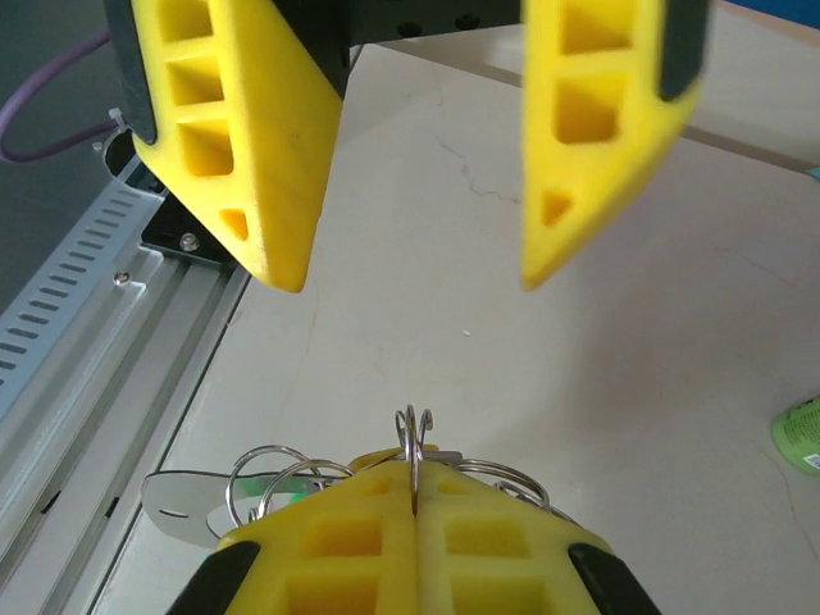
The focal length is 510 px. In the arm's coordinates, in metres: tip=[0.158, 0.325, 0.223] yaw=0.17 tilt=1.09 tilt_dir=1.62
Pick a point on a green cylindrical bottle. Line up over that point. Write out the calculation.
Green cylindrical bottle: at (796, 429)
Going straight down, the gripper lands at: (322, 595)
Gap right in the picture ≈ 0.325 m
Gap up in the picture ≈ 0.110 m
Picture right, in the arm's axes = (cos(yaw), sin(yaw)) = (cos(0.17), sin(0.17)) = (0.986, 0.169)
Picture up, in the arm's axes = (-sin(yaw), cos(yaw)) = (-0.169, 0.986)
Move = gap right × picture right + gap up × picture up = 0.325 × (0.986, 0.169) + 0.110 × (-0.169, 0.986) = (0.302, 0.163) m
New position = tip + move = (0.158, 0.325) + (0.302, 0.163) = (0.460, 0.488) m
Distance to move = √(0.302² + 0.163²) = 0.343 m
Lined up before moving (within 0.02 m)? 0.343 ≥ 0.02, so no
